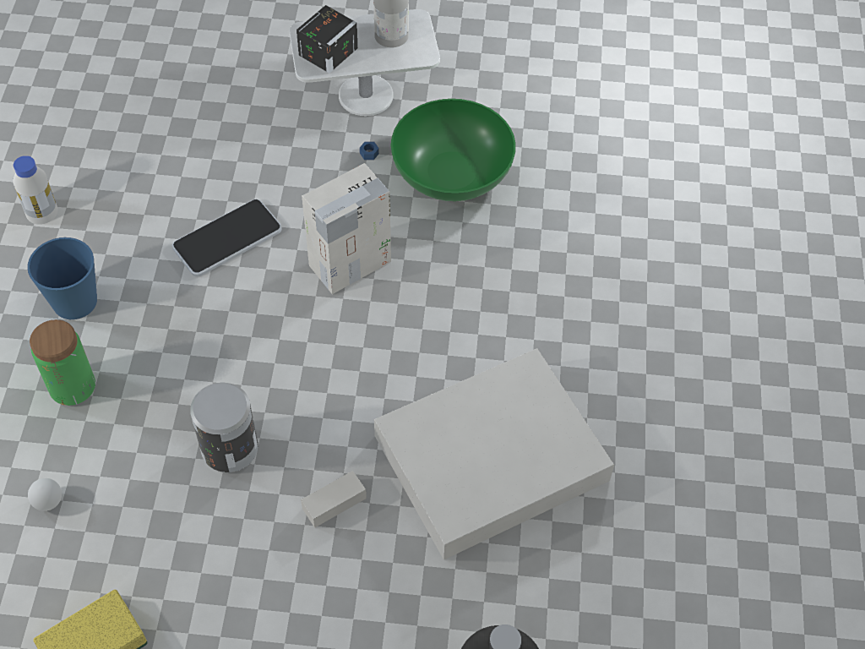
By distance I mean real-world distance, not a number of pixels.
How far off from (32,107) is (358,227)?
0.624 m

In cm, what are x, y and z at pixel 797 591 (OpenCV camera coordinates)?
(45.0, 32.8, 160.7)

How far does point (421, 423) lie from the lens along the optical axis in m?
1.677

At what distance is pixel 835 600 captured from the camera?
160.1 cm

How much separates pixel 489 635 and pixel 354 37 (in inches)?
38.91

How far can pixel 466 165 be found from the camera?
6.478 feet

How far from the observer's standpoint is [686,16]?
2.167 meters

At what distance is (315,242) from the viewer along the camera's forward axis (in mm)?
1789

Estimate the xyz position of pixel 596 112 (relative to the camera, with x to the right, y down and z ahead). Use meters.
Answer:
(0.258, -0.332, 2.044)

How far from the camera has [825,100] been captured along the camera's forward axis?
2.066 m

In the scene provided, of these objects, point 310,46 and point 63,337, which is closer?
point 63,337

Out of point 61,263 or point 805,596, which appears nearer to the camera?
point 805,596

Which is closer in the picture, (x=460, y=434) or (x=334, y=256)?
(x=460, y=434)

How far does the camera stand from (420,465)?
1644 millimetres

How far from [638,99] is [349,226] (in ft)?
1.916

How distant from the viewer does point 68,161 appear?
1971mm

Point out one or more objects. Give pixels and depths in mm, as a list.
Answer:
- phone (226,237): 1885 mm
- can (225,427): 1596 mm

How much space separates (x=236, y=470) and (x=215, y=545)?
103mm
